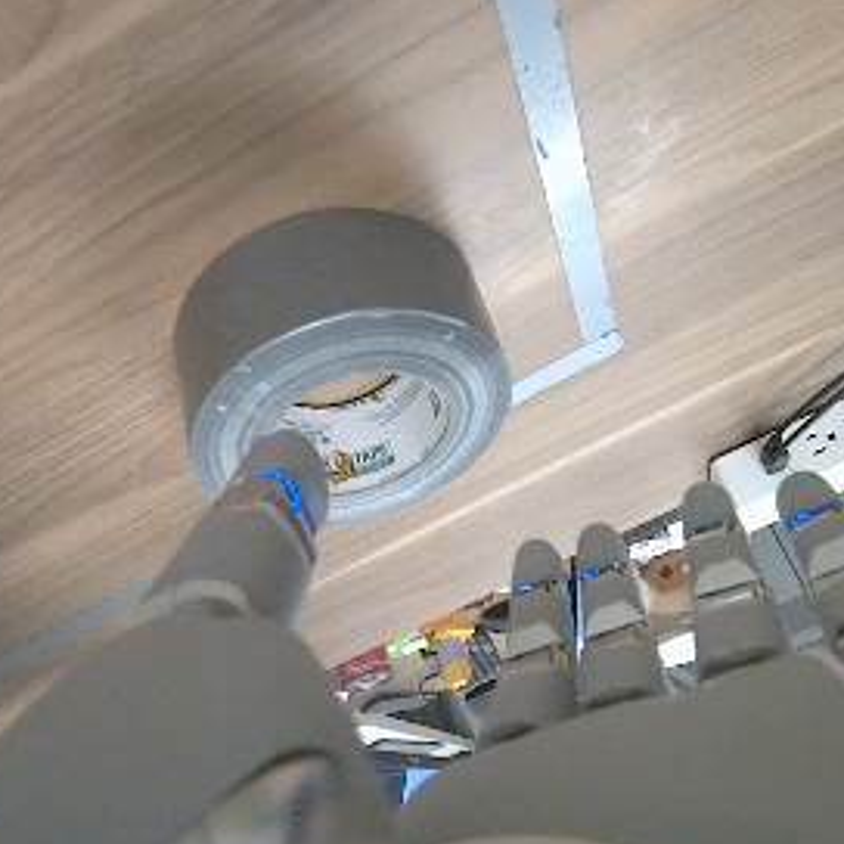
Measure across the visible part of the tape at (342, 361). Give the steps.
Real size ~ 12.2 cm
Edges: (181, 388), (498, 343)
Size in pixels = sqrt((498 - 181)**2 + (388 - 343)**2) = 320 px
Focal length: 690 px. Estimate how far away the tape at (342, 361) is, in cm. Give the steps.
Depth = focal length * real size / size in pixels = 690 * 12.2 / 320 = 26.3 cm
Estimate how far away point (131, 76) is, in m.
0.203
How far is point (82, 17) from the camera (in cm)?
18.7
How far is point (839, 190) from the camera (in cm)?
33.8
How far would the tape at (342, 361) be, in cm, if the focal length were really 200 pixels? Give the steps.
Depth = focal length * real size / size in pixels = 200 * 12.2 / 320 = 7.6 cm
